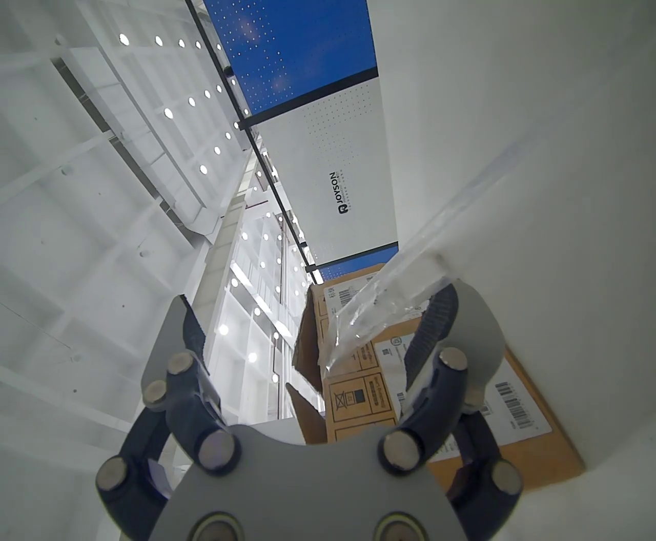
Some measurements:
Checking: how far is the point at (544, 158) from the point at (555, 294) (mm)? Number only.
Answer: 75
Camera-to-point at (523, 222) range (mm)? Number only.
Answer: 136
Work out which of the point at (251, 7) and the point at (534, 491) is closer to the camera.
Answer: point at (534, 491)
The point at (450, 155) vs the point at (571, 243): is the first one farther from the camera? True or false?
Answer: true
